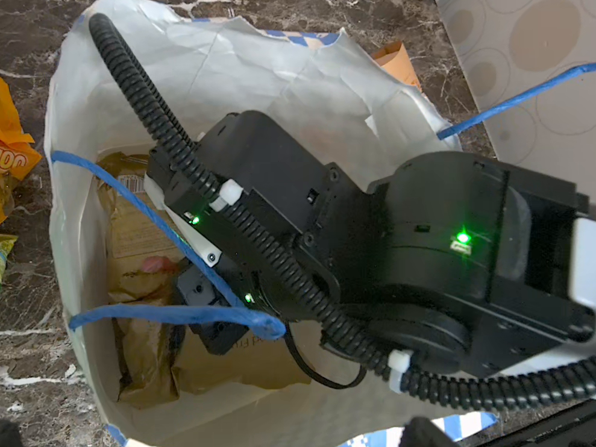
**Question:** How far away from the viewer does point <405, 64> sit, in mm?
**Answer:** approximately 561 millimetres

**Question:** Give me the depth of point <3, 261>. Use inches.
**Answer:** approximately 13.2 inches

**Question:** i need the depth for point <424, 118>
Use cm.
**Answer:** approximately 32.2 centimetres

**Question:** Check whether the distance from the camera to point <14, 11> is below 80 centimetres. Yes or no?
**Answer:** yes

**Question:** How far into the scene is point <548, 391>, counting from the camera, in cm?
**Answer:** approximately 17.1 centimetres

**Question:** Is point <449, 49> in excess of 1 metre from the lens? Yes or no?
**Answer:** no

